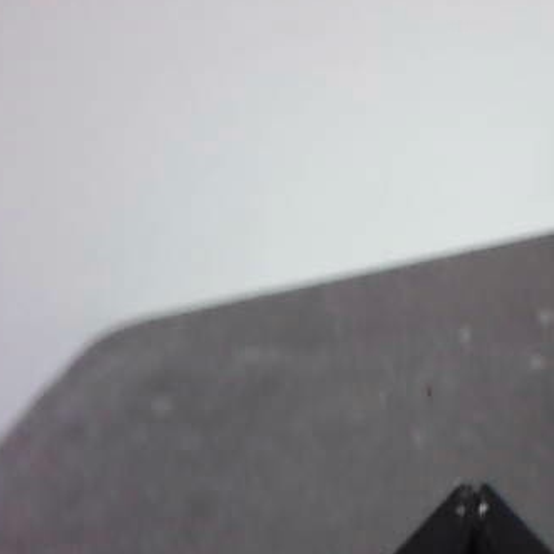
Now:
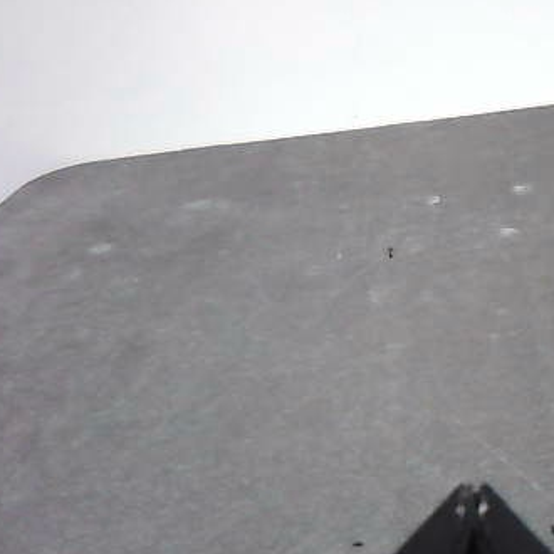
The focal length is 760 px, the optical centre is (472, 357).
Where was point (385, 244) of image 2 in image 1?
[423, 383]
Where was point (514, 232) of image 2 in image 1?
[543, 363]
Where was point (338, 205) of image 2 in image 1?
[377, 346]
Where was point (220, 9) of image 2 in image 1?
[261, 174]
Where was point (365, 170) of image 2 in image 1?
[399, 308]
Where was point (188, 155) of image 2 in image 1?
[237, 304]
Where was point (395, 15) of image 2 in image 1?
[418, 165]
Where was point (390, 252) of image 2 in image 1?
[428, 391]
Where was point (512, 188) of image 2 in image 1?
[538, 317]
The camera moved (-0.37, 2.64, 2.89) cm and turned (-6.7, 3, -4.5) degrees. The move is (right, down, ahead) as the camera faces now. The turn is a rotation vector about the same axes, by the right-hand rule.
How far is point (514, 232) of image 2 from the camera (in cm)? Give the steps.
Match in image 1: (543, 363)
Lens distortion: small
With the camera's turn undone = (543, 363) rotated by (6.7, -3, 4.5) degrees = (506, 278)
Shift in y = 278 - 232 = 46 px
Pixels from centre = 278 - 357 = -79 px
Depth = (focal length × move down - pixels from centre × move ahead) / shift = (760 × 2.64 - (-79) × 2.89) / 46 = (2006.4 - (-228.31)) / 46 = 2234.71 / 46 = 48.6 cm
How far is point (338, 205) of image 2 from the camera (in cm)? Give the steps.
Match in image 1: (377, 346)
Lens distortion: small
With the camera's turn undone = (377, 346) rotated by (6.7, -3, 4.5) degrees = (340, 247)
Shift in y = 247 - 205 = 42 px
Pixels from centre = 247 - 357 = -110 px
Depth = (focal length × move down - pixels from centre × move ahead) / shift = (760 × 2.64 - (-110) × 2.89) / 42 = (2006.4 - (-317.9)) / 42 = 2324.3 / 42 = 55.3 cm
